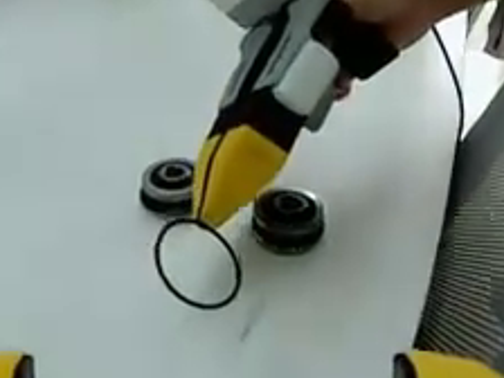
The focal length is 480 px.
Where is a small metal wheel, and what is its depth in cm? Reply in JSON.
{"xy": [286, 212], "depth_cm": 26.4}
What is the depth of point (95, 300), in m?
0.232
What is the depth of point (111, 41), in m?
0.579
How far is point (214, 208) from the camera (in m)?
0.217
